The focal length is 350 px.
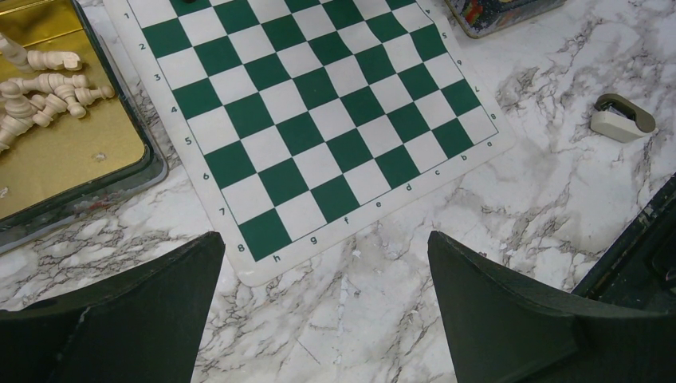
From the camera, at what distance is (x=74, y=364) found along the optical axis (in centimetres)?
6.5

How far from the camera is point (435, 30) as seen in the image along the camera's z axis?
404mm

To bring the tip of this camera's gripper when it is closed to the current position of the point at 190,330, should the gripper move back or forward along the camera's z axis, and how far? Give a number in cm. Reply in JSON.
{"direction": "back", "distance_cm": 3.3}

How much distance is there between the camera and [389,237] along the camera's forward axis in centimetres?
33.9

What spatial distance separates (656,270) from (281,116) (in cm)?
44.4

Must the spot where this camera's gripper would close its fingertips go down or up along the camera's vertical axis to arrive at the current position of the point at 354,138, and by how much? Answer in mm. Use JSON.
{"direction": "up", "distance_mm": 78}

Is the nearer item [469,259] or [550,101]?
[469,259]

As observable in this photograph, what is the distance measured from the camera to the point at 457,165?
1.214ft

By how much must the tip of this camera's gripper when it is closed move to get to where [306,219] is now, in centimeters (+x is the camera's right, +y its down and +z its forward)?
(-2.6, 0.3, 17.8)

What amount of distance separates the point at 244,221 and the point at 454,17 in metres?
0.345

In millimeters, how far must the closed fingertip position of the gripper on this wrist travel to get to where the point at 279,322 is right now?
185

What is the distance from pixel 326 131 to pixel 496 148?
19.2 centimetres

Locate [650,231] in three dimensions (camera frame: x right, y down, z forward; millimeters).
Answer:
(359, 42, 397)

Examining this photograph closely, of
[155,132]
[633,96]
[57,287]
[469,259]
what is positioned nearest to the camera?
[469,259]

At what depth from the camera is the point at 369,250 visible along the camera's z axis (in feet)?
1.089

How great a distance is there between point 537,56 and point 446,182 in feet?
0.721

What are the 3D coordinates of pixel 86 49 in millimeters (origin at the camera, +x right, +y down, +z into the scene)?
(-241, -138, 323)

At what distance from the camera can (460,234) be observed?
0.353m

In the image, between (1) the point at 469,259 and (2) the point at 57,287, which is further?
(2) the point at 57,287

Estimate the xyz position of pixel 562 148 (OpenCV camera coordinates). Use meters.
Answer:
(0.260, -0.055, 0.402)

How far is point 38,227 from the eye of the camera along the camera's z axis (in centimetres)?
27.0

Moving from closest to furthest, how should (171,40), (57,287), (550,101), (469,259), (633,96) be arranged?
(469,259)
(57,287)
(171,40)
(550,101)
(633,96)

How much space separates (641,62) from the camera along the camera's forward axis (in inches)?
18.09

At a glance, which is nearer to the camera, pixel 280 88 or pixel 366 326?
pixel 366 326

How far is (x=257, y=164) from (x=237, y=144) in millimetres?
29

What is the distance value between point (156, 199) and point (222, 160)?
0.067 meters

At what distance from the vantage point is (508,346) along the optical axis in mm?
80
